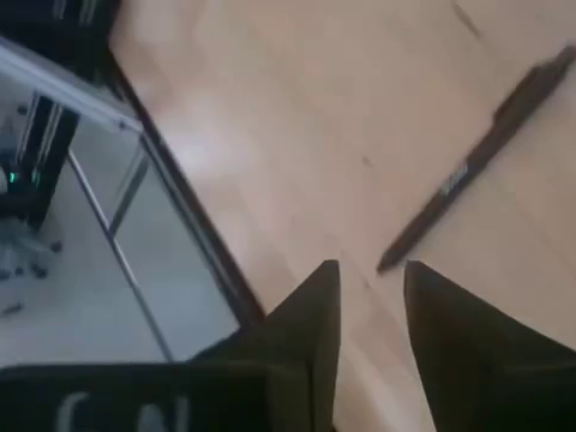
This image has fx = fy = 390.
how much distance between gripper fingers and the pen
Measure in millimetres. Format: JSON
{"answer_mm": 110}

